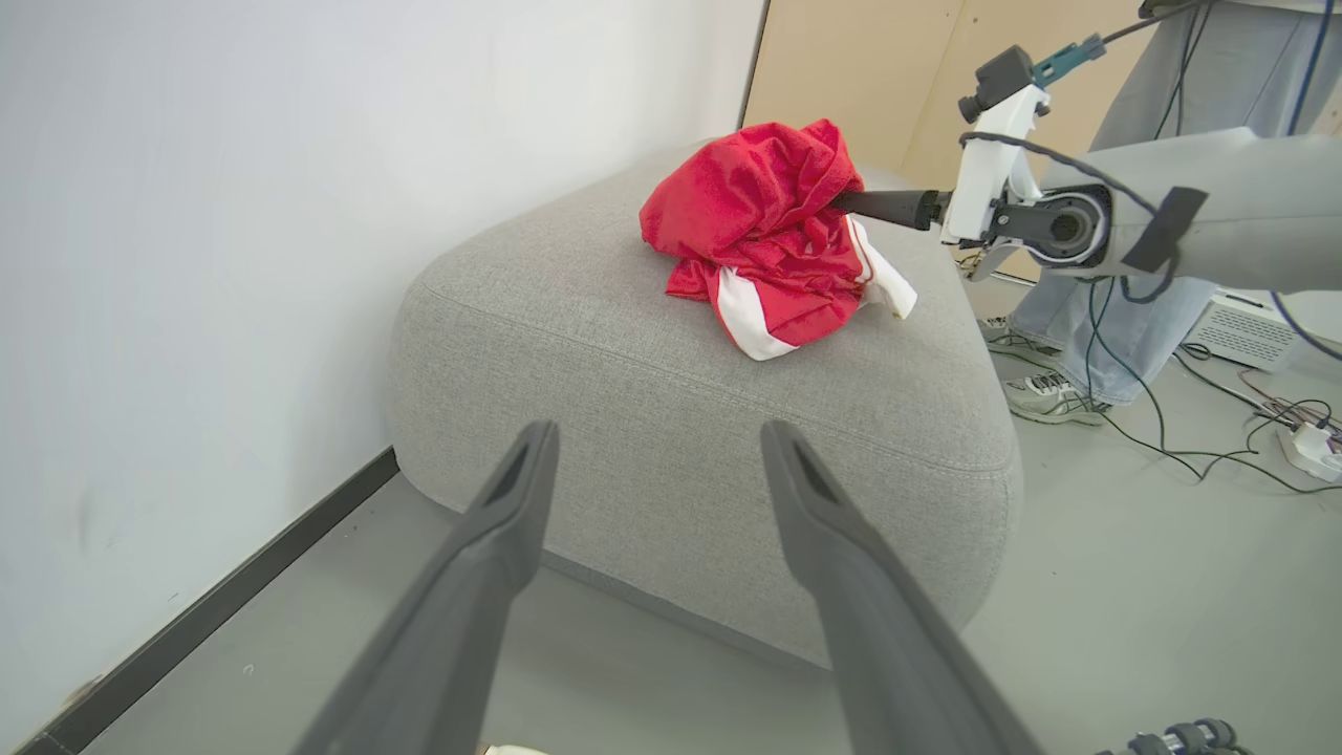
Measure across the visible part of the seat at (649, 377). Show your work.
True size ≈ 51.4 cm
Opposite edges: (405, 296), (1022, 501)
Apparent size = √((1022 − 405)² + (501 − 296)²) = 650 px
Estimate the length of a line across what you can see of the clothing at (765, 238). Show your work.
True size ≈ 16.3 cm
Opposite edges: (718, 139), (814, 342)
Apparent size = √((814 − 718)² + (342 − 139)²) = 225 px
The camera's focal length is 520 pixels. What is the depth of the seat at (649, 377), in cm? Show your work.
Depth = focal length × true size ÷ apparent size = 520 × 51.4 ÷ 650 = 41.1 cm
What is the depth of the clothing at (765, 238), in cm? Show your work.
Depth = focal length × true size ÷ apparent size = 520 × 16.3 ÷ 225 = 37.7 cm
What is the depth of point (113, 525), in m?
0.371
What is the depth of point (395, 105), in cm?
48.5
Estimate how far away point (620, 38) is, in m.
0.824
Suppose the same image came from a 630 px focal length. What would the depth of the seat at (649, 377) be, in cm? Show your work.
Depth = focal length × true size ÷ apparent size = 630 × 51.4 ÷ 650 = 49.8 cm
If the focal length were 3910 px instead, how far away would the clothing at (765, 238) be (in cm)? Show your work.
Depth = focal length × true size ÷ apparent size = 3910 × 16.3 ÷ 225 = 283.3 cm
